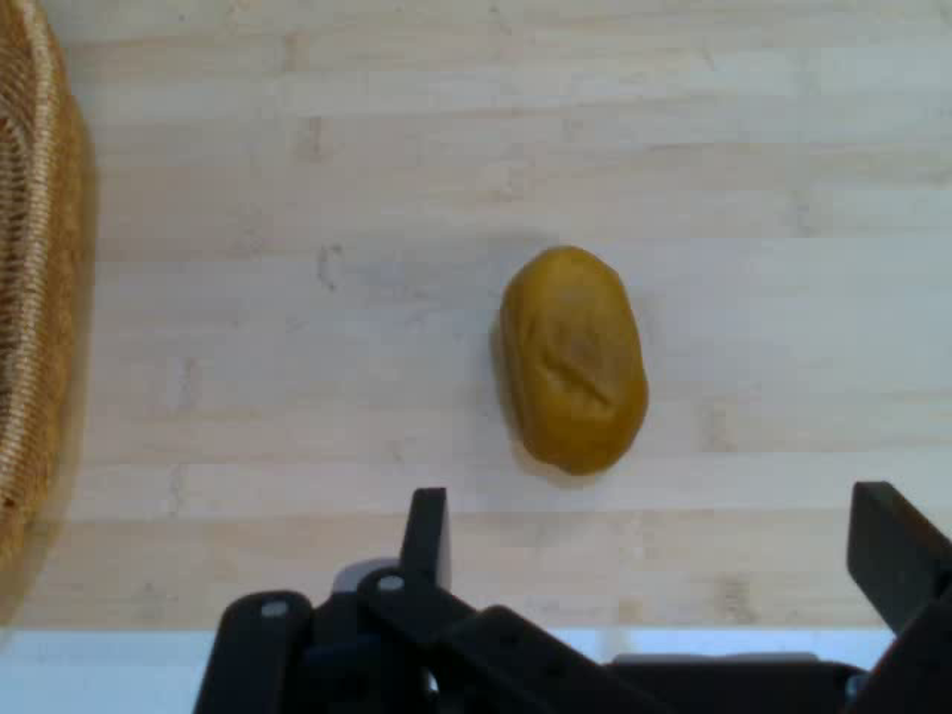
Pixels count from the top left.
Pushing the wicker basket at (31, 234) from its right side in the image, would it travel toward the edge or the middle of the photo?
the edge
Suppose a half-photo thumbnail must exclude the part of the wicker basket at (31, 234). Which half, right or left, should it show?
right
